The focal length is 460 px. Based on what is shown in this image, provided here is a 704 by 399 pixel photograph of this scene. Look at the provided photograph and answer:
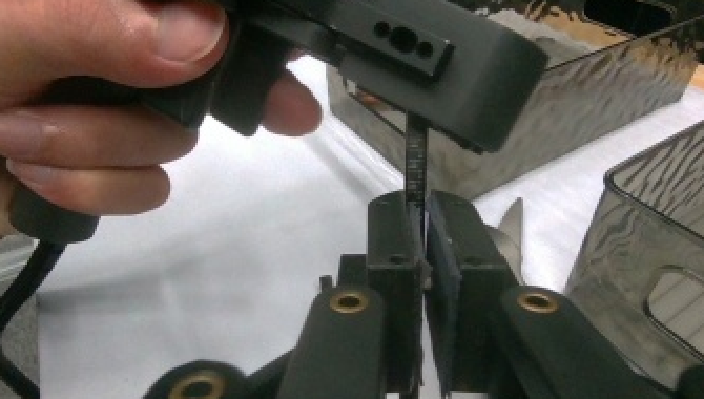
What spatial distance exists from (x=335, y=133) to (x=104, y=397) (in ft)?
0.724

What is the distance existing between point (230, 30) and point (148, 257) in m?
0.182

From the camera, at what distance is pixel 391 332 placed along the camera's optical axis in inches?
3.08

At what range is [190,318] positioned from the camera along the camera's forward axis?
22.4 cm

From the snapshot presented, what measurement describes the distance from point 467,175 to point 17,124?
208mm

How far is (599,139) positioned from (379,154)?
16.0 cm

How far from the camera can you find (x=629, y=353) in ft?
0.622

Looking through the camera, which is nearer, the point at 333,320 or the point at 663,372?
the point at 333,320

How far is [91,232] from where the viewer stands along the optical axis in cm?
15.8

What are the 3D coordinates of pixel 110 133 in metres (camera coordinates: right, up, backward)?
(-0.066, 0.018, -0.127)

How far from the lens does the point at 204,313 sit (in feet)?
0.739

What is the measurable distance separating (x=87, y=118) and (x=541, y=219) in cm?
23.2

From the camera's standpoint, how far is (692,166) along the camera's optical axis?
0.225 meters

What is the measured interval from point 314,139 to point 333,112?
3.3 centimetres

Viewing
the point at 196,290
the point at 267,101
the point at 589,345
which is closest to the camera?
the point at 589,345

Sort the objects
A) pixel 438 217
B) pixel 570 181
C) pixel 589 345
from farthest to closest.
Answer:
pixel 570 181
pixel 438 217
pixel 589 345

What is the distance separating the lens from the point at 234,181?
11.96 inches

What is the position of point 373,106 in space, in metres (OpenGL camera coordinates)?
(0.015, 0.063, -0.308)

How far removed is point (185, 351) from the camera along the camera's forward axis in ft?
0.691

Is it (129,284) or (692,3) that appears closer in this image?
(129,284)

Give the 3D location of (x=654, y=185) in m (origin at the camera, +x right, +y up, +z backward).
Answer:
(0.144, 0.007, -0.210)

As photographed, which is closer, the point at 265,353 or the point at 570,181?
the point at 265,353

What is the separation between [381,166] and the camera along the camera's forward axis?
0.310 m
